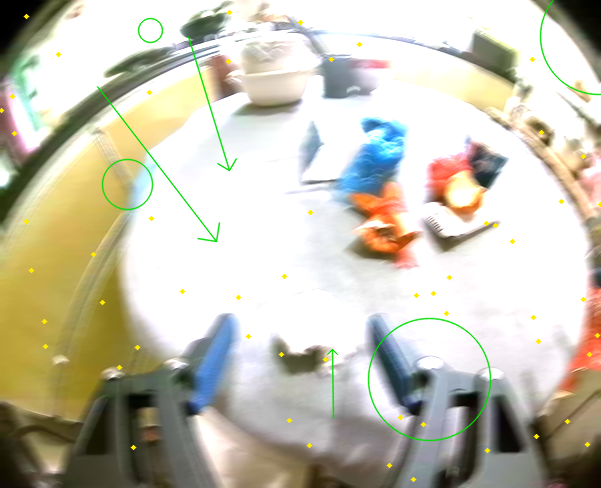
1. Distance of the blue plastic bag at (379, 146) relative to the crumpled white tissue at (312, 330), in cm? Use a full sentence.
The Euclidean distance from the crumpled white tissue at (312, 330) to the blue plastic bag at (379, 146) measures 18.7 cm.
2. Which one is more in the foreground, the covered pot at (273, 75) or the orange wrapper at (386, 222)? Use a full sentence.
The covered pot at (273, 75) and the orange wrapper at (386, 222) differ in depth, and the closer of them is the orange wrapper.
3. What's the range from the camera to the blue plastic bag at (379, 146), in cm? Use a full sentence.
The range from the camera to the blue plastic bag at (379, 146) is 20.4 cm.
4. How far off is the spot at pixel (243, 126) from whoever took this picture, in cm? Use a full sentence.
The camera sees the spot at pixel (243, 126) at a depth of 35.3 cm.
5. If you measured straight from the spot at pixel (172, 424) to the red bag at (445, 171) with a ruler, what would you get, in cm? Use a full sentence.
The 3D distance between the spot at pixel (172, 424) and the red bag at (445, 171) comes to 28.0 cm.
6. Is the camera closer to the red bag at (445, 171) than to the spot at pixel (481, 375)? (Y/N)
N.
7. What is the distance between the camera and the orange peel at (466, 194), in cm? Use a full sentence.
Relative to the camera, the orange peel at (466, 194) sits at a depth of 18.3 cm.
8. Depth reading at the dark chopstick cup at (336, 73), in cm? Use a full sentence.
From the viewpoint of this photo, the dark chopstick cup at (336, 73) is 36.9 cm away.
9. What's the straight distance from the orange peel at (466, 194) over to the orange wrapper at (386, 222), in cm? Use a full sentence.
In the real scene, the orange peel at (466, 194) and the orange wrapper at (386, 222) are separated by 10.1 cm, point to point.
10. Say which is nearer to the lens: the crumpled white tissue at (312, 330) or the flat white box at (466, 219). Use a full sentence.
Of the flat white box at (466, 219) and the crumpled white tissue at (312, 330), the one nearer the lens is the crumpled white tissue.
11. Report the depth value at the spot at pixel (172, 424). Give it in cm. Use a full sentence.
The image puts the spot at pixel (172, 424) at a depth of 4.6 cm.
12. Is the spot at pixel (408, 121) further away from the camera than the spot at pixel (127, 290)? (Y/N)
Y.
